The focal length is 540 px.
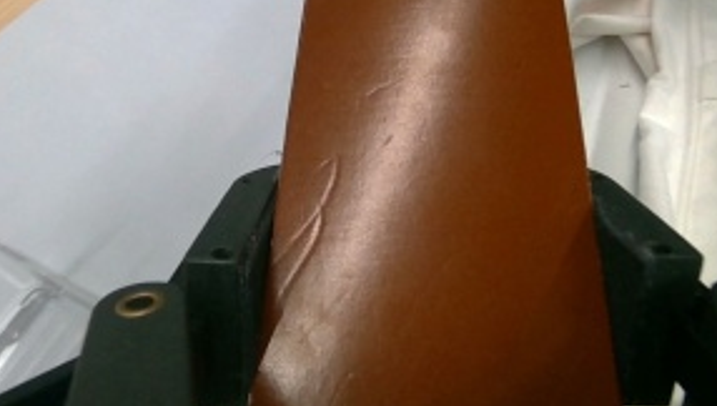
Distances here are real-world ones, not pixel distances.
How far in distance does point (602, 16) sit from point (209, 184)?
0.840ft

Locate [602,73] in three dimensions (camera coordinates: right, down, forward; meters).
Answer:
(0.157, -0.083, 0.343)

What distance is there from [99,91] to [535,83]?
13.06 inches

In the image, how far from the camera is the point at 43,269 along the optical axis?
29.2cm

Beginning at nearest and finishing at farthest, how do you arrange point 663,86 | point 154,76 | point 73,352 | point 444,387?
point 444,387 < point 73,352 < point 663,86 < point 154,76

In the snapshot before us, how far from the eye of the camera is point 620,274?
76mm

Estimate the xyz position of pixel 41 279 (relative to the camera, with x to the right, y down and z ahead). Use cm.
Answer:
(-16.8, 4.0, 28.9)

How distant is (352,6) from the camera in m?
0.100

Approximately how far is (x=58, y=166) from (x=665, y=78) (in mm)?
365

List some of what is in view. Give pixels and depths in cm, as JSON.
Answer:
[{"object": "long reddish-brown box", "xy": [437, 124], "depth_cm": 8.9}, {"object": "bag", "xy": [695, 98], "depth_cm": 30.9}]

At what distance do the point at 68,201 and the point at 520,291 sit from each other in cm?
30.0

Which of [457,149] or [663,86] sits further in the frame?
[663,86]

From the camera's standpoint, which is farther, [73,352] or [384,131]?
[73,352]

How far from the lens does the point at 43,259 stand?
0.965 ft

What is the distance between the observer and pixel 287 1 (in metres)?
0.386

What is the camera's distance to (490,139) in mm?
88

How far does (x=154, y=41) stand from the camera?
0.371 m

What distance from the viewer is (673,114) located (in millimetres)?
309
